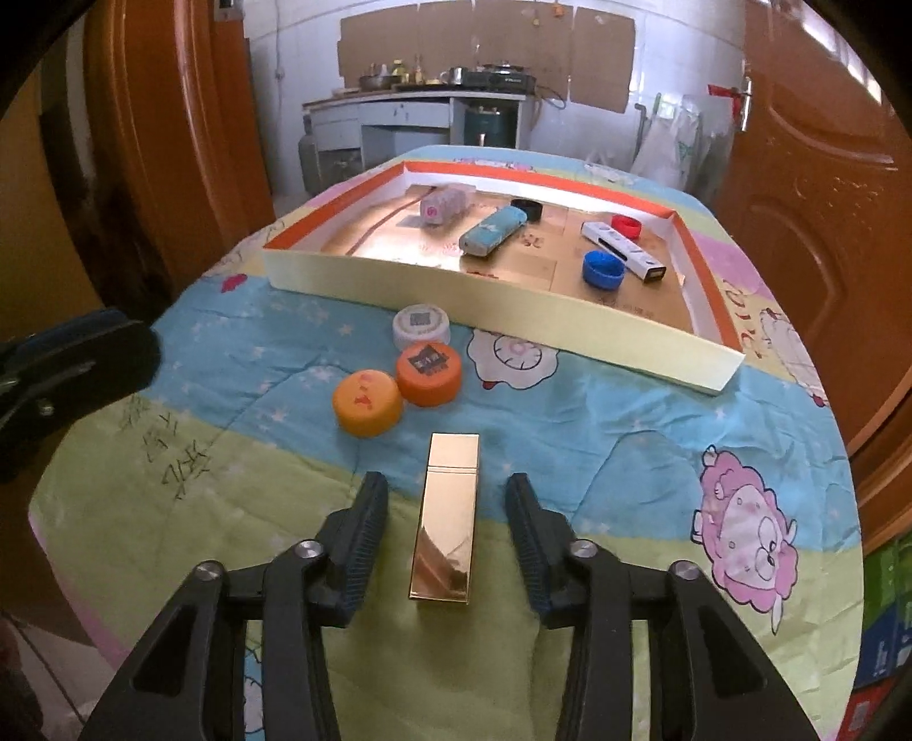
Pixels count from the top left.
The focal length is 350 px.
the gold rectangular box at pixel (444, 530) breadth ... 1.8 cm
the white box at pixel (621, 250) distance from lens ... 23.2 cm
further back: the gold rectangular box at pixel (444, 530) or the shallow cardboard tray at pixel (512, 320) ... the shallow cardboard tray
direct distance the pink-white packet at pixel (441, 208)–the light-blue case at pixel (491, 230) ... 5.2 cm
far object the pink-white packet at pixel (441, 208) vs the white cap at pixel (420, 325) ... the pink-white packet
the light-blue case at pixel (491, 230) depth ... 23.6 cm
